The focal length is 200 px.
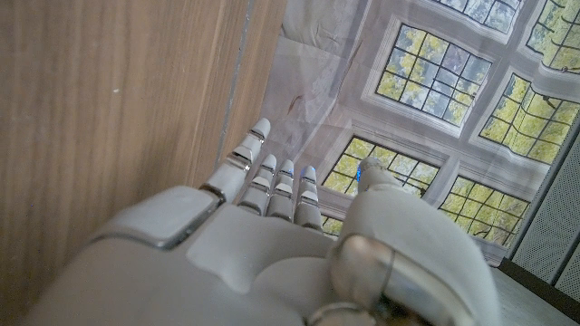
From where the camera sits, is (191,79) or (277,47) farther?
(277,47)

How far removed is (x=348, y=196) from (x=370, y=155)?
0.423 feet

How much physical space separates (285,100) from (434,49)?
0.407 metres

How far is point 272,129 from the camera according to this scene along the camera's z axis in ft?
1.863

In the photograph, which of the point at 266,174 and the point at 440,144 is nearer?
the point at 266,174

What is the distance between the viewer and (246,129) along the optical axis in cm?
46.9

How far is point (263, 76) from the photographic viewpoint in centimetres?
48.5

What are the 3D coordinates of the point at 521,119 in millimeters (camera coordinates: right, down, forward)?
(668, -139, 591)

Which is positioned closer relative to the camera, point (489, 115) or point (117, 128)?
point (117, 128)

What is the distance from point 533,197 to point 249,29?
3.071ft

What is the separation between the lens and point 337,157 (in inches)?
22.97

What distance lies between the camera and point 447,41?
1.703 feet

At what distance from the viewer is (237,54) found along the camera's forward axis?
0.293m

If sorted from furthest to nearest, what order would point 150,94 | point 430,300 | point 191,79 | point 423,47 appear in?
point 423,47 > point 191,79 > point 150,94 > point 430,300

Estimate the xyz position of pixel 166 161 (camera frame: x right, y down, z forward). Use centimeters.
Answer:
(-12.4, -0.8, 19.5)

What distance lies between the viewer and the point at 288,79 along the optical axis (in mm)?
547

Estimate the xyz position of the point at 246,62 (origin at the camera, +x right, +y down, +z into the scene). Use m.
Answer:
(-0.080, -0.167, 0.339)

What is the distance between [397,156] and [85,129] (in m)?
0.631

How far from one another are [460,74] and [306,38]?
42.2 centimetres

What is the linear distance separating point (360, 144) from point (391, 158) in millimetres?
104

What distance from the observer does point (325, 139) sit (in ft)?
1.875

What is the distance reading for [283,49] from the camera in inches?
21.17

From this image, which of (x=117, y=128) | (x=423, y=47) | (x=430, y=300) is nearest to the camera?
(x=430, y=300)
